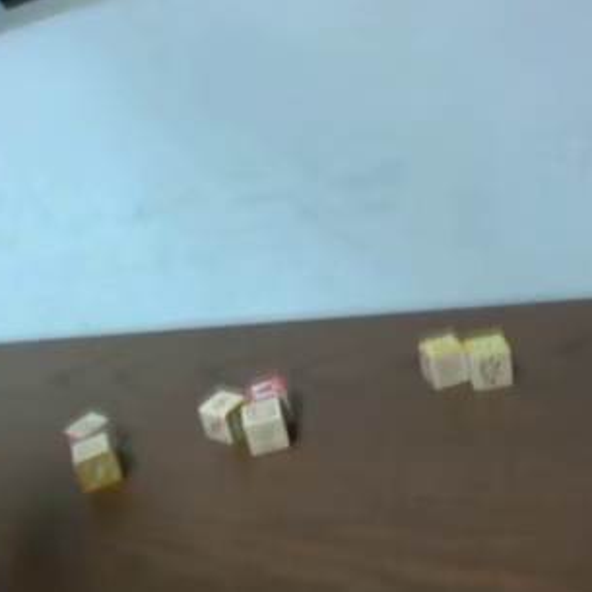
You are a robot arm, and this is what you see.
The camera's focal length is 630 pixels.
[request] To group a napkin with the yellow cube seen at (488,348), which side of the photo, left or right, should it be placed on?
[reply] Right
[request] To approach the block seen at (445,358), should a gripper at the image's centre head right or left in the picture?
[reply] Right
